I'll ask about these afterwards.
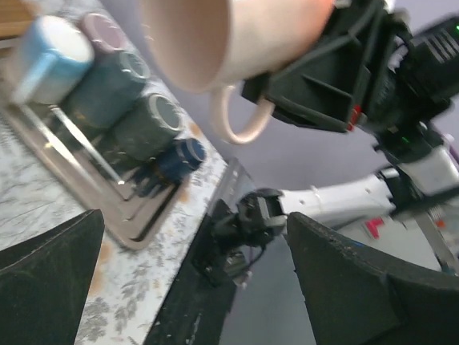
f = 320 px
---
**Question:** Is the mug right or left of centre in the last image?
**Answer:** Left

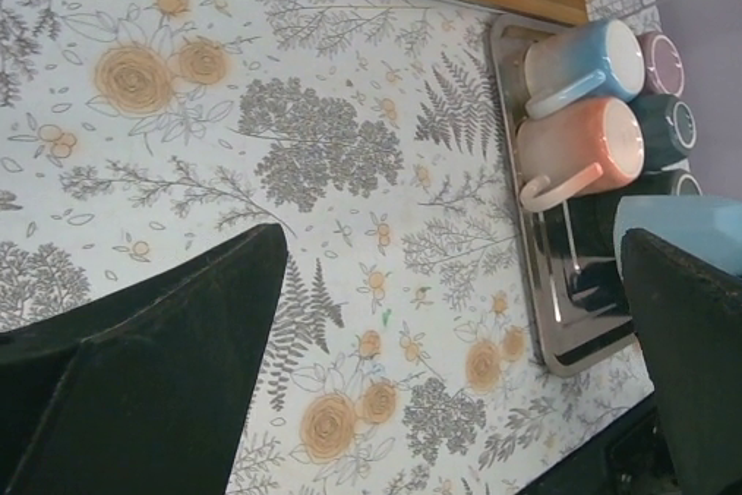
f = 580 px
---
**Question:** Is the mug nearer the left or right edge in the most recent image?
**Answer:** Right

